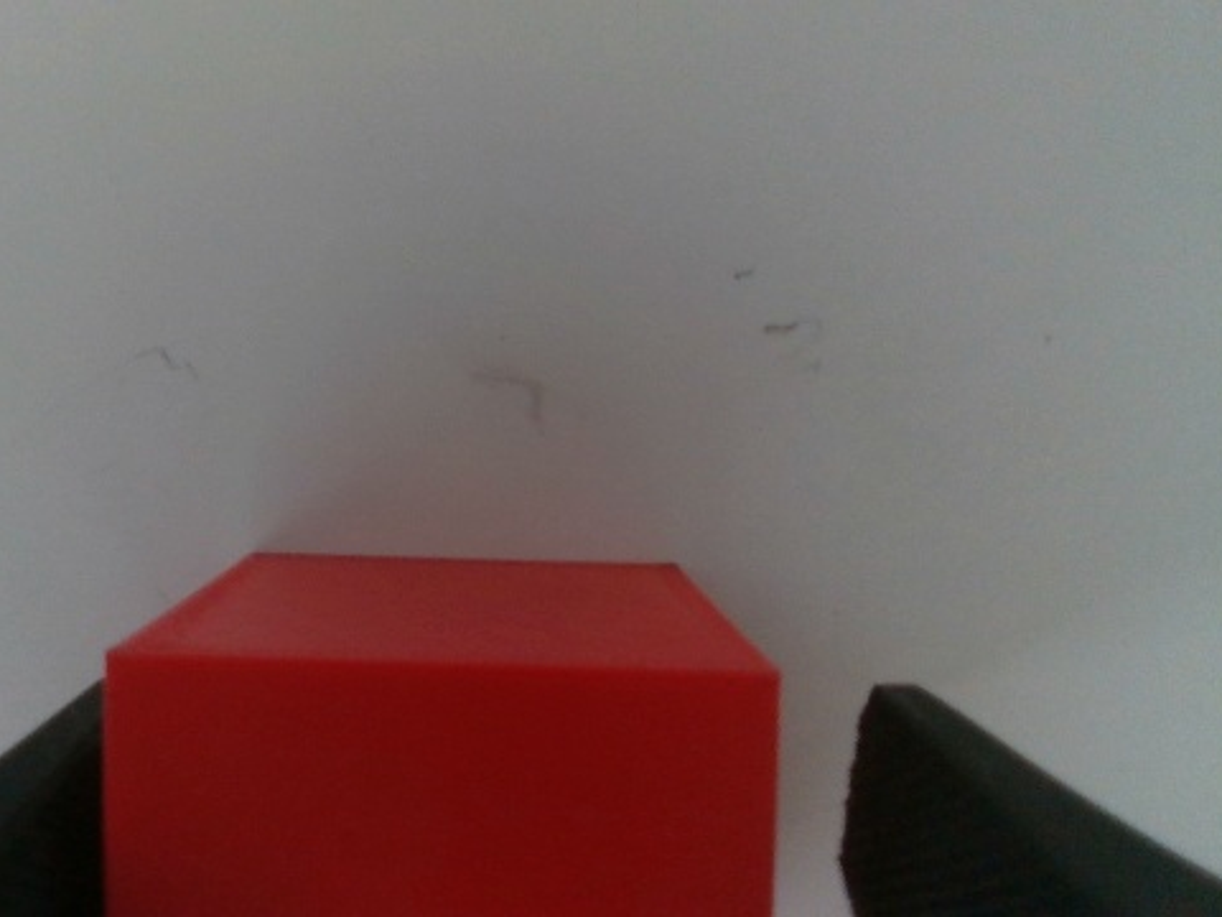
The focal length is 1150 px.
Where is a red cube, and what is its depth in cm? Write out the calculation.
Position in the image: (423, 737)
Opposite edges: (105, 736), (777, 736)
Size in the image = 777 - 105 = 672 px
Actual size ≈ 5.6 cm
Distance = focal length * actual size / size in the image = 1150 * 5.6 / 672 = 9.6 cm
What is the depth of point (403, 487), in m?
0.143
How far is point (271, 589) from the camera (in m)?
0.122
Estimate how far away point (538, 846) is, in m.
0.093
